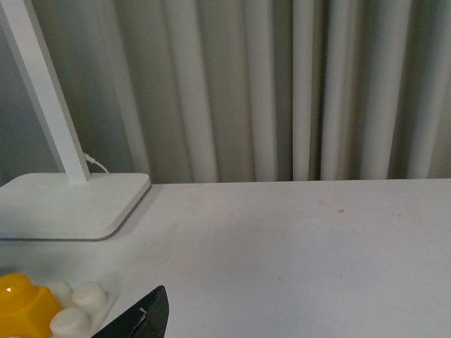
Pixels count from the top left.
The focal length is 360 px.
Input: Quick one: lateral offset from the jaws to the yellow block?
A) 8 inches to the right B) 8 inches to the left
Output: B)
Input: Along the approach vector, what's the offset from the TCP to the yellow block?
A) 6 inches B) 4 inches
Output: B)
